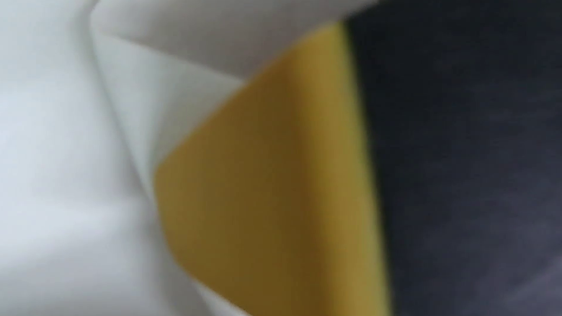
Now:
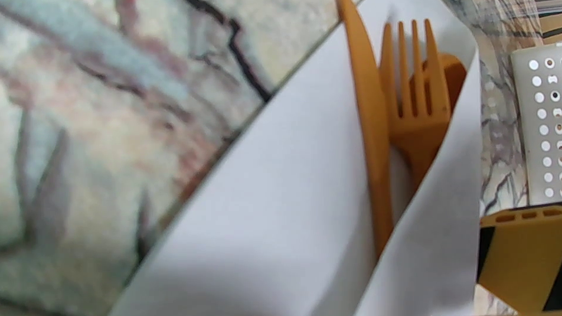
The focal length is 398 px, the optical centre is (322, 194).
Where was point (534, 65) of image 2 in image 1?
out of view
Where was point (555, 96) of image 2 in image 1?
out of view
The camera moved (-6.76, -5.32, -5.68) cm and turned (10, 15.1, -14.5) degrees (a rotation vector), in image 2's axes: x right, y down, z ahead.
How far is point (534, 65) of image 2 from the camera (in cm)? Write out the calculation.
Same point in image 1: out of view, so can't triangulate
Depth ~ 29.4 cm
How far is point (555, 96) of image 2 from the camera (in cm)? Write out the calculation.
Same point in image 1: out of view, so can't triangulate
Depth ~ 29.0 cm
